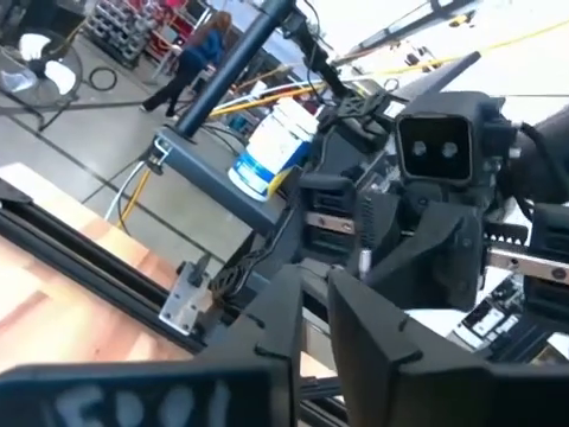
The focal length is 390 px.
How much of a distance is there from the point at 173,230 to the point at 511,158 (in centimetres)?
259.1

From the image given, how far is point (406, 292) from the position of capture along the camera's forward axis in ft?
0.604

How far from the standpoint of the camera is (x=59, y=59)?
2634mm

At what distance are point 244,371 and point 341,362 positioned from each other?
0.059 metres

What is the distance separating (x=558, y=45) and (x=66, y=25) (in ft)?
13.293

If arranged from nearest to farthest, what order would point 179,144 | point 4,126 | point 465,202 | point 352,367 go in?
point 352,367
point 465,202
point 179,144
point 4,126

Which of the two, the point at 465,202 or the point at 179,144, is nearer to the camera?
the point at 465,202

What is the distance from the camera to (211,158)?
87.3 centimetres

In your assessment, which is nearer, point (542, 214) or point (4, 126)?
point (542, 214)

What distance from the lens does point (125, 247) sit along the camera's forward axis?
24.92 inches

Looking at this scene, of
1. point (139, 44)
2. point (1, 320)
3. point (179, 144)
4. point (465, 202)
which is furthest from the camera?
point (139, 44)

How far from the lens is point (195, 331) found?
0.542m

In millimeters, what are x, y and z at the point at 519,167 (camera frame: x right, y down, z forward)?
(155, -30, 251)

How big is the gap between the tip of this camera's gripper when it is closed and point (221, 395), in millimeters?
75

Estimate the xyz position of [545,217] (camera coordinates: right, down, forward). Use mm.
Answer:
(124, 2, 180)

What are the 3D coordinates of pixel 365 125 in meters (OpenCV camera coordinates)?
(0.116, -0.126, 0.550)

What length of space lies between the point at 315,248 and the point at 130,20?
487.6 centimetres

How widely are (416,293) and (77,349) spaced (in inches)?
15.46

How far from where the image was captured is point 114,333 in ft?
1.555

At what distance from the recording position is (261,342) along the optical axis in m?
0.064

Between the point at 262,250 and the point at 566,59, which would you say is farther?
the point at 566,59

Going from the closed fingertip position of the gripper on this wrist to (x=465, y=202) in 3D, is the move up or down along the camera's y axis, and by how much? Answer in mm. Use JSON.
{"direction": "up", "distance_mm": 27}

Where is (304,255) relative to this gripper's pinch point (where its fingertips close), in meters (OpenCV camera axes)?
(0.004, 0.011, 0.175)

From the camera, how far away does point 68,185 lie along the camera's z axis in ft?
7.516

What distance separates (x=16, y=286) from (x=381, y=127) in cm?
49.9

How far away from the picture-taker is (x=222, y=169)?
85.8 centimetres

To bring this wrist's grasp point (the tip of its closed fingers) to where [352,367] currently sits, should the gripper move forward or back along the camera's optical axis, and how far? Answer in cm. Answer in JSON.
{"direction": "back", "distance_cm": 2.8}
